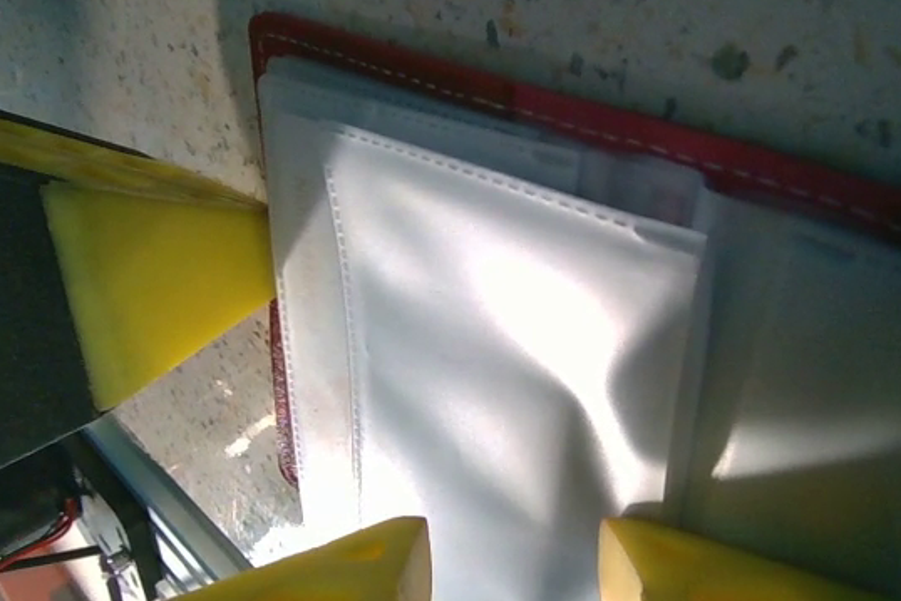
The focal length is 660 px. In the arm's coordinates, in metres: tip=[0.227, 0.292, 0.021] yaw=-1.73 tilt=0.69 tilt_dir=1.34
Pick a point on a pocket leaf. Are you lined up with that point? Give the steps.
Pocket leaf: pixel (506, 367)
Where the gripper would land if lowered vertically: (553, 517)
Gap right in the image ≈ -0.008 m
Gap up in the image ≈ 0.024 m
Image right, in the arm's axes = (cos(yaw), sin(yaw)) = (cos(-1.73), sin(-1.73)) = (-0.159, -0.987)
Image up, in the arm's axes = (-sin(yaw), cos(yaw)) = (0.987, -0.159)
Move = gap right × image right + gap up × image up = -0.008 × (-0.159, -0.987) + 0.024 × (0.987, -0.159) = (0.025, 0.004) m
Goal = tip + move = (0.227, 0.292) + (0.025, 0.004) = (0.252, 0.296) m
Distance to move = √(0.025² + 0.004²) = 0.025 m
Lined up (within 0.02 m)? 0.025 ≥ 0.02, so no
